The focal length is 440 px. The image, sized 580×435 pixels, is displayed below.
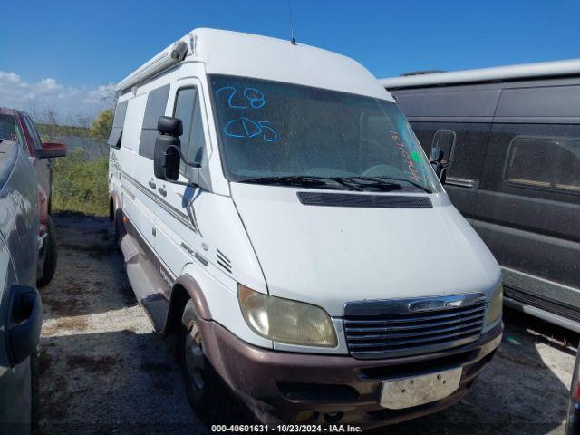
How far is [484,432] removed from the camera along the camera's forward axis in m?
3.08

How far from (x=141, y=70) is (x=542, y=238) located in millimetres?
4759

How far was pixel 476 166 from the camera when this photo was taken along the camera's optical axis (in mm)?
5172

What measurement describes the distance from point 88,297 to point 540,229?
483 cm

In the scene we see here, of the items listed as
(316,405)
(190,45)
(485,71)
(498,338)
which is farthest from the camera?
(485,71)

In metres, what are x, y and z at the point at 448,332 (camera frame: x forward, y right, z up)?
(2.49, 0.89, -0.64)

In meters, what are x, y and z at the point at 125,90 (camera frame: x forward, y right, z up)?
(6.73, -2.49, 1.93)

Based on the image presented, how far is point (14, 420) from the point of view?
5.30 feet

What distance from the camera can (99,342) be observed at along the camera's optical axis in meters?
3.87

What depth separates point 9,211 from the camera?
2336 mm

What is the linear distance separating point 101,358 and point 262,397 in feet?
6.47

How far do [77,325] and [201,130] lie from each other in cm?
238

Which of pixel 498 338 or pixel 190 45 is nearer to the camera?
pixel 498 338

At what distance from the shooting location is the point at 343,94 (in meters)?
3.59

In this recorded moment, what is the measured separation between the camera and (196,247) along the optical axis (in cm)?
293

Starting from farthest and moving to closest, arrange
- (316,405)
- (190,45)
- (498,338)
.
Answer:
(190,45) > (498,338) > (316,405)

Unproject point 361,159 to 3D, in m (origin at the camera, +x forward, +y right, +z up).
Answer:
(3.33, 0.53, 0.43)

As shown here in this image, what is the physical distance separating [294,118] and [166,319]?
1712 millimetres

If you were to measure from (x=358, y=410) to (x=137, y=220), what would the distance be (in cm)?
341

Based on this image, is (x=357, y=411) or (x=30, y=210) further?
(x=30, y=210)

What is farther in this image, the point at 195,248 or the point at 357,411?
the point at 195,248

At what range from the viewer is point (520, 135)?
15.5 feet

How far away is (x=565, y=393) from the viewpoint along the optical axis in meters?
3.75
